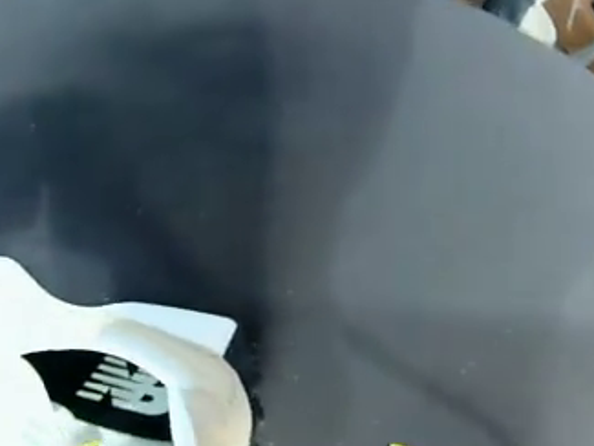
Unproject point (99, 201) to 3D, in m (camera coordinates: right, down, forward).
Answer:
(-0.123, -0.018, 0.223)

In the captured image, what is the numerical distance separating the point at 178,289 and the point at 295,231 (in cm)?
8.0

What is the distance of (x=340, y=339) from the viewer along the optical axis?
23.6 cm

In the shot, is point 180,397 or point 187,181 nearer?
point 180,397

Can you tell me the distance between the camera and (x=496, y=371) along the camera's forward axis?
0.837ft

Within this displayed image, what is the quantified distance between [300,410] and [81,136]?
9.14 inches

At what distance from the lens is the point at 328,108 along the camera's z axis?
0.26 metres

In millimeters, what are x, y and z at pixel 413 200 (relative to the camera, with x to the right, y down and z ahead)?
(81, -18, 261)

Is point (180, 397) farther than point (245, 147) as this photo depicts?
No

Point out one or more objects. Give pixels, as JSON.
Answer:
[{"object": "shoe", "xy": [11, 377]}]

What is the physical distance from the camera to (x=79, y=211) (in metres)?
0.22

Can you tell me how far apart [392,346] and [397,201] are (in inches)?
3.79

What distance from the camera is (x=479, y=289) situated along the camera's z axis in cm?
26.1

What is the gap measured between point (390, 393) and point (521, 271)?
0.15 metres

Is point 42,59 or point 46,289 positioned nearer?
point 46,289

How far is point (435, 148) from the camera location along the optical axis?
0.891 ft

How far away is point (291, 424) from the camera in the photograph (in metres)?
0.22

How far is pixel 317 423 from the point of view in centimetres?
22.5
